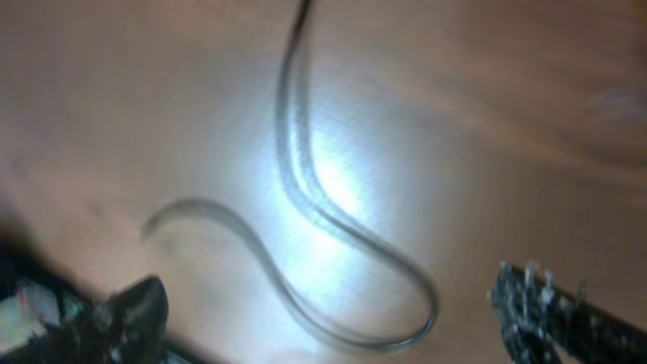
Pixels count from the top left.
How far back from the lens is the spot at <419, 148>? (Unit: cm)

21.7 centimetres

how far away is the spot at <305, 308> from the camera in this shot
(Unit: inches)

12.7 inches

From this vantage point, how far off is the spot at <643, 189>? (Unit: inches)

7.3 inches

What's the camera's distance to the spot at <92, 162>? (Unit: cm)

33.2 centimetres

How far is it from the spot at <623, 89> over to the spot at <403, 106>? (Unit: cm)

11.2 centimetres

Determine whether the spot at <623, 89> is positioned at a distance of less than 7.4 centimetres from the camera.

no

